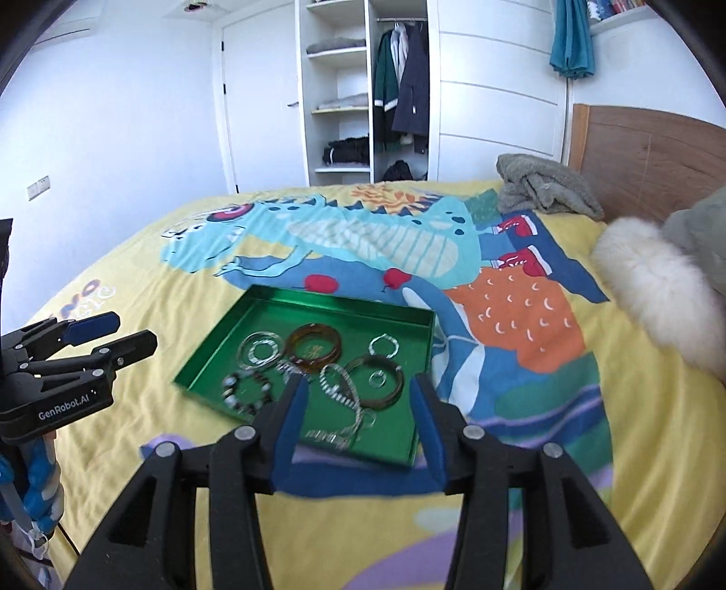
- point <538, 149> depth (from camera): 105 cm
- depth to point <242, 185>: 228 cm
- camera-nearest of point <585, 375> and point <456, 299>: point <585, 375>
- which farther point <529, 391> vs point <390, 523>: point <529, 391>
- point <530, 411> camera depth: 25 cm
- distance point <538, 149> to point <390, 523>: 160 cm
